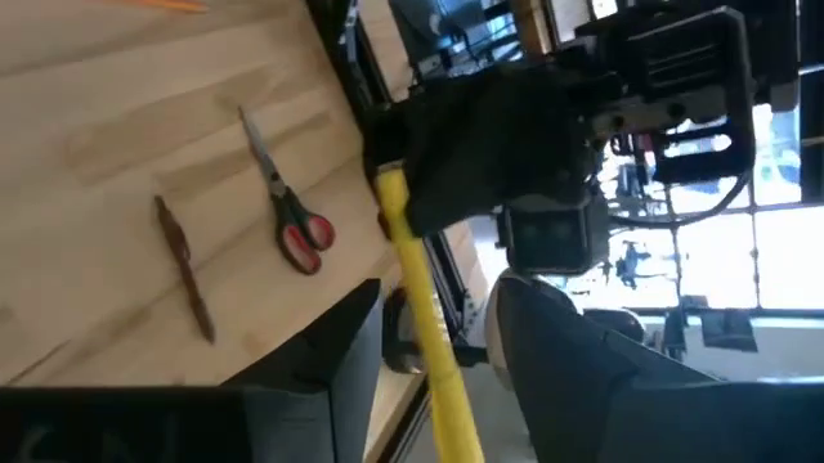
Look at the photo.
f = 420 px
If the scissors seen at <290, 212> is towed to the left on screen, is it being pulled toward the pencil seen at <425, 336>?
No.

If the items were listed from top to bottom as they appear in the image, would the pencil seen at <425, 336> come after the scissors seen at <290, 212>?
Yes.

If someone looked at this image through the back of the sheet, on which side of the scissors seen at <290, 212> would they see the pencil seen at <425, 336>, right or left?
Left.

